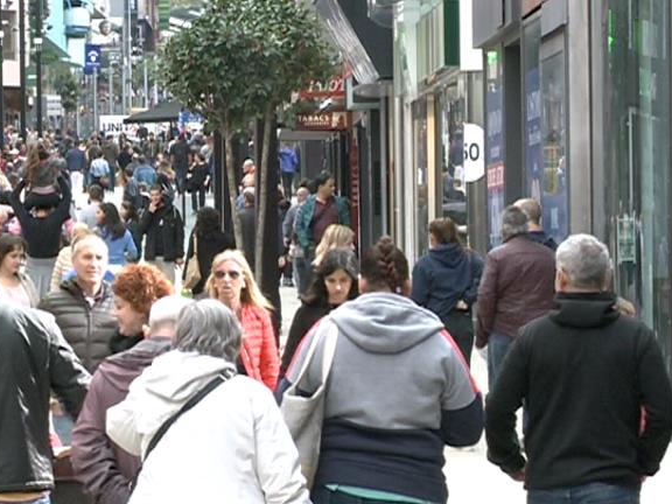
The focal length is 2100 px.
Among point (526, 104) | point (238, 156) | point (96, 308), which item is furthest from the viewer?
point (238, 156)

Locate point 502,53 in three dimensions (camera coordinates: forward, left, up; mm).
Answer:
(19716, -1559, 1866)

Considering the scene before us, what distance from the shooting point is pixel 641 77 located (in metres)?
14.1

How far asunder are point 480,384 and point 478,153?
363 centimetres

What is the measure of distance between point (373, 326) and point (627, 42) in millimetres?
7729

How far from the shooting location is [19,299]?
1221cm

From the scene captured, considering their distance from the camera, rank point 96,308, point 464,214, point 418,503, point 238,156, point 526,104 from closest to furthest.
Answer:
point 418,503 < point 96,308 < point 526,104 < point 464,214 < point 238,156

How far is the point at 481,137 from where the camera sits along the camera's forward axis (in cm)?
2089

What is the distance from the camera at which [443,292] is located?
14397mm

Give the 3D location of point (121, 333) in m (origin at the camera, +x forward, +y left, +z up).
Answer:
(9.18, 0.94, -0.36)

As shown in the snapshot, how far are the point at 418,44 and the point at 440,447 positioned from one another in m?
20.4

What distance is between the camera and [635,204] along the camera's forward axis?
47.1 ft

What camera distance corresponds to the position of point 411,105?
29.3m

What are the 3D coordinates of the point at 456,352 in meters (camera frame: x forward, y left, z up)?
(7.29, -0.42, -0.35)

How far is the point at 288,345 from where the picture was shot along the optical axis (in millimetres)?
10209

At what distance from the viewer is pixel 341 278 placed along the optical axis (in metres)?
10.4

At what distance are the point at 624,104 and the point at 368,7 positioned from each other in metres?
13.7

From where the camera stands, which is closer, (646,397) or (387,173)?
(646,397)

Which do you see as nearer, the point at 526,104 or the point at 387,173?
the point at 526,104

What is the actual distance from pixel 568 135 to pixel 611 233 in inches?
56.2

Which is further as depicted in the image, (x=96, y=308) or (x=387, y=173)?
(x=387, y=173)

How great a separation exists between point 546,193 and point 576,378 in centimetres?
986

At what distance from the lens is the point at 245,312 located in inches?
432
